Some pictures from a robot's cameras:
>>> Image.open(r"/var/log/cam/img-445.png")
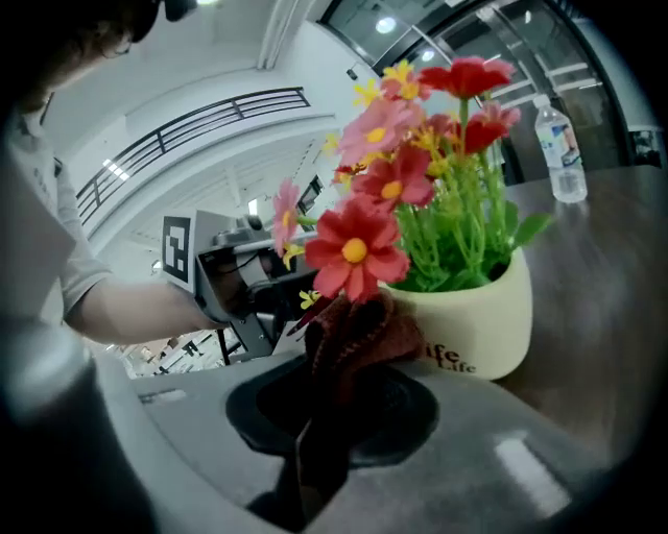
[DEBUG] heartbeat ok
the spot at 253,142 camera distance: 1.7 m.
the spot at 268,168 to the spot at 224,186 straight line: 1.0 m.
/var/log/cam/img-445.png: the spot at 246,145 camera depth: 1.6 m.
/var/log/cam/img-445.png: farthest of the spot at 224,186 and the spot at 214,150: The spot at 224,186.
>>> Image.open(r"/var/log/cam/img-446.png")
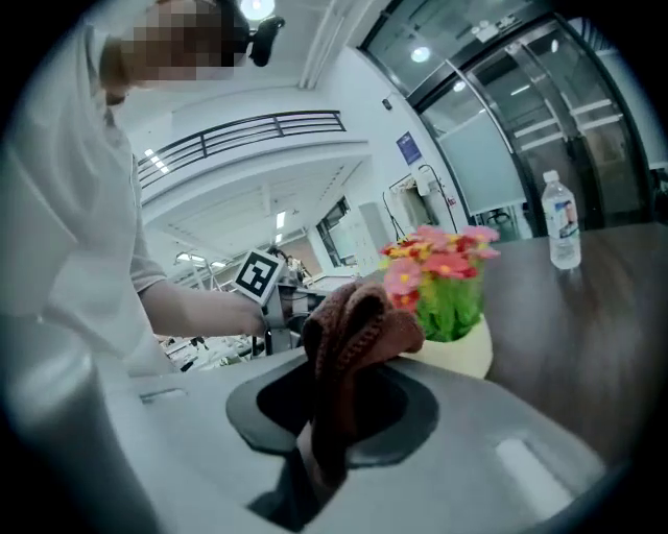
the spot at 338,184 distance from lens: 3.7 m.
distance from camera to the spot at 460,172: 1.7 m.
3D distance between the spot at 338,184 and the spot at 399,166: 1.9 m.
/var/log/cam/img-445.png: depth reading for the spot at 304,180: 4.1 m.
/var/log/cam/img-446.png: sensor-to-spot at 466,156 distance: 1.5 m.
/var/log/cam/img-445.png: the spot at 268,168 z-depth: 2.8 m.
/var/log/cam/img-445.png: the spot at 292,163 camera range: 3.2 m.
